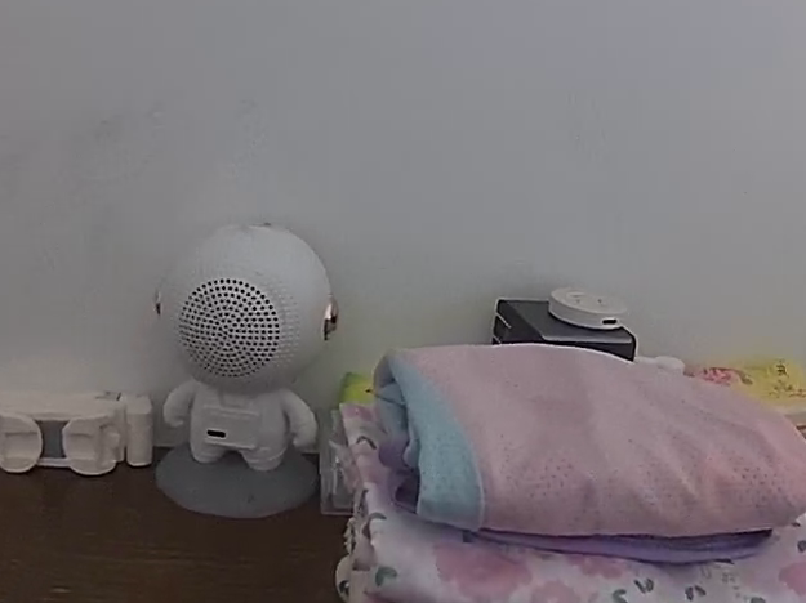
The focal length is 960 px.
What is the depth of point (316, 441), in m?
0.48
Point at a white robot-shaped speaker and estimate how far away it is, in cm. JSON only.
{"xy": [248, 306], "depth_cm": 41.8}
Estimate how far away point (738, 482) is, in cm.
29.8
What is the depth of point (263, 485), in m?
0.47
